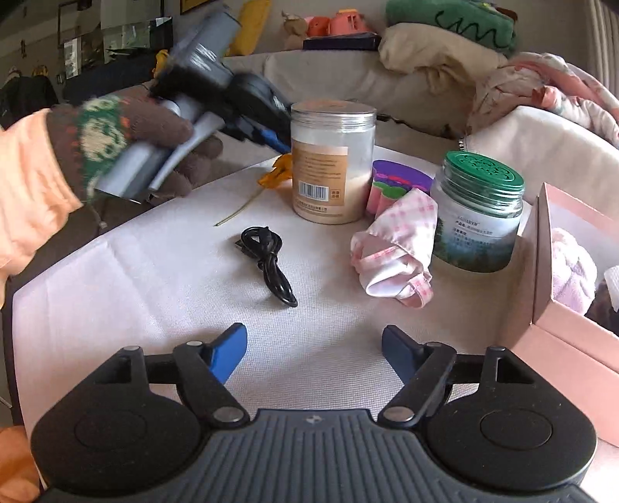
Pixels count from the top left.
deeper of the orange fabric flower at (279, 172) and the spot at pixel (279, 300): orange fabric flower at (279, 172)
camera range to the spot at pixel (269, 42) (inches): 47.1
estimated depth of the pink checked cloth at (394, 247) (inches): 6.9
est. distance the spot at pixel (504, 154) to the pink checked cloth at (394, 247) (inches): 10.4
